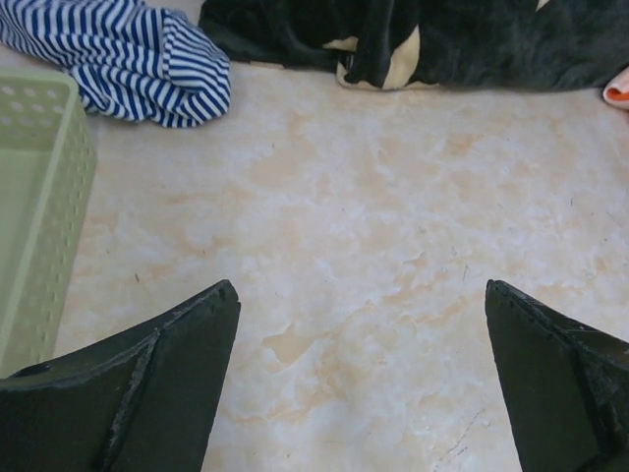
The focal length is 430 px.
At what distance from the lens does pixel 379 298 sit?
0.380m

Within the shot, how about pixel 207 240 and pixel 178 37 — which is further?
pixel 178 37

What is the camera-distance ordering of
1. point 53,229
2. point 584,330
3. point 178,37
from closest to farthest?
point 584,330
point 53,229
point 178,37

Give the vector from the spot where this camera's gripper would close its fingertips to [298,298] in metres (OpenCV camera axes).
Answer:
(-0.029, 0.035, 0.222)

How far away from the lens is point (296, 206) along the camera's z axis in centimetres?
41.8

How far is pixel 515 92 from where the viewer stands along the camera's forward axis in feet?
1.840

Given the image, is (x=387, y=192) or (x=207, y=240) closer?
(x=207, y=240)

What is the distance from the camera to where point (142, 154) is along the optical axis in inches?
16.69

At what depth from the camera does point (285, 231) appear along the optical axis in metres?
0.401

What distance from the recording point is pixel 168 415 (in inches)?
3.93

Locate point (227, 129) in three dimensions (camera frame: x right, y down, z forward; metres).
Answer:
(-0.089, -0.111, 0.455)

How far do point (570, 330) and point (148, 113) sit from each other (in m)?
0.425

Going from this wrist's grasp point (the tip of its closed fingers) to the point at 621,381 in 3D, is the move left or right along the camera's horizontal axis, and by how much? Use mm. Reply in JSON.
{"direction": "right", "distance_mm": 36}

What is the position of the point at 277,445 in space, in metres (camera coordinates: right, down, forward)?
(-0.026, 0.153, 0.311)

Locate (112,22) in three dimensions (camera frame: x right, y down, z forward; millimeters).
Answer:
(-193, -206, 428)

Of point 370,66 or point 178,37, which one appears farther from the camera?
point 370,66

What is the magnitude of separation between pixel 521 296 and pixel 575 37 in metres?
0.503

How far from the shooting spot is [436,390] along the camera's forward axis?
1.130 feet

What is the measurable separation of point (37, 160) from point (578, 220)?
1.822 feet

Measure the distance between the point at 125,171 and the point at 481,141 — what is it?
39.3cm

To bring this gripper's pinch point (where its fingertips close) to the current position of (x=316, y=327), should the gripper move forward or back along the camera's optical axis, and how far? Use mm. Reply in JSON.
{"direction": "forward", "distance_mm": 211}

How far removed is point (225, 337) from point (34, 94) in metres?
0.320

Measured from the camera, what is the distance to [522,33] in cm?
45.8

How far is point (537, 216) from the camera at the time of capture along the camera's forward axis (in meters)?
0.454

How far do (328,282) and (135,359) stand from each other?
11.79 inches

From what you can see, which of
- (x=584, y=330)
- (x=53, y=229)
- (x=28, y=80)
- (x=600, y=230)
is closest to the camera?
(x=584, y=330)

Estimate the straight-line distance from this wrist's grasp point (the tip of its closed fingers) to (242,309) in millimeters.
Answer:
228
